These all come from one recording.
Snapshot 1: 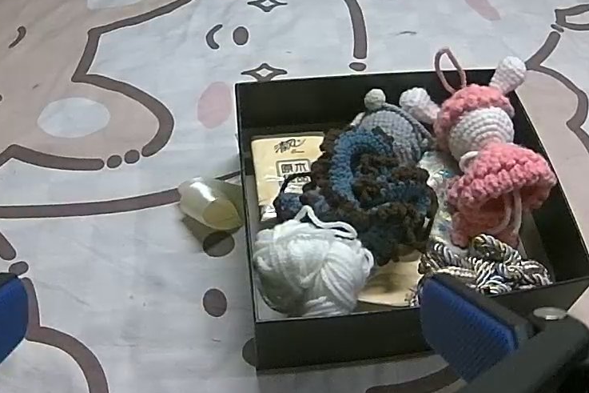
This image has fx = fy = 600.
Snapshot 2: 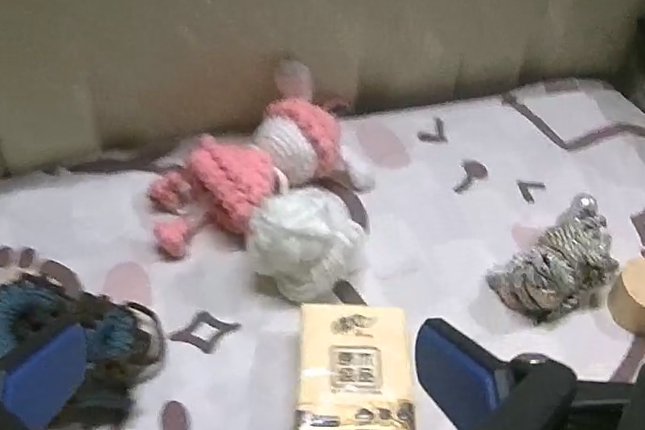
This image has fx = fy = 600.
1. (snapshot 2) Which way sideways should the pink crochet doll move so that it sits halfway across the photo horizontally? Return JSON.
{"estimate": "right"}
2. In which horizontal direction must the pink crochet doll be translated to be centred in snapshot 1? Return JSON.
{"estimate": "left"}
